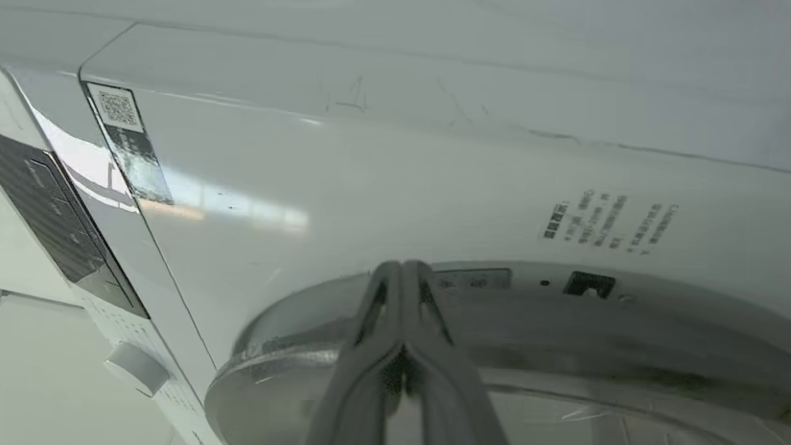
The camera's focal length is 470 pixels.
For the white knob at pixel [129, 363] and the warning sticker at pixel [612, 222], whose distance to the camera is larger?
The white knob.
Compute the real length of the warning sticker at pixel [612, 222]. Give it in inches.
1.8 in.
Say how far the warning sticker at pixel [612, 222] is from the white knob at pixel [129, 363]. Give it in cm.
39.8 cm.
